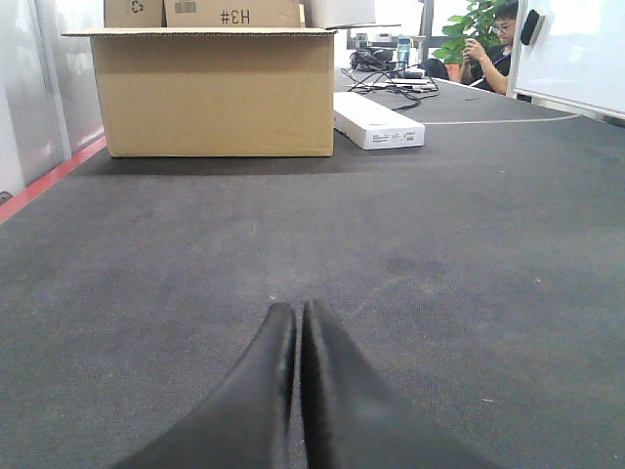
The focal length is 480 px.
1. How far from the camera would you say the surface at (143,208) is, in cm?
70.8 cm, roughly.
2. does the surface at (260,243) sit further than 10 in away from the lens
yes
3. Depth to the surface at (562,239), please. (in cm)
It's roughly 59.5 cm from the lens.
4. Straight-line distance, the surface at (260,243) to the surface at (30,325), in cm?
~25.6 cm
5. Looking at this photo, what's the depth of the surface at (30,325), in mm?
That's 433 mm.
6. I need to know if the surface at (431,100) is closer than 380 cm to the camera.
yes
